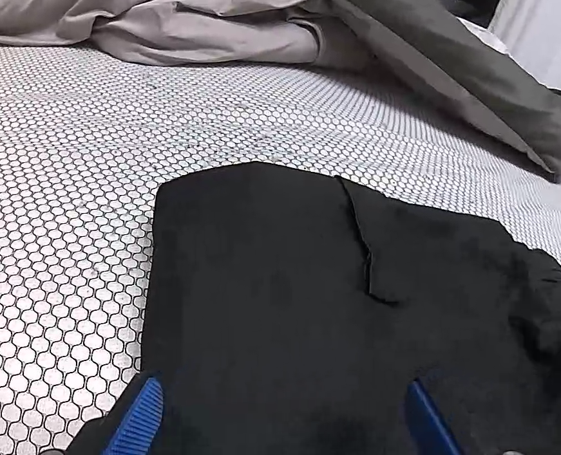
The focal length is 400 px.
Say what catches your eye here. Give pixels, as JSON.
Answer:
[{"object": "pants", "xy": [327, 386]}]

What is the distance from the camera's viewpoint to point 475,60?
47.9 centimetres

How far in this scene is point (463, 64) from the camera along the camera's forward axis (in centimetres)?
47.8

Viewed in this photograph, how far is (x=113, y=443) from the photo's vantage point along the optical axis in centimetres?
7.9

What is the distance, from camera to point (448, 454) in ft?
0.249
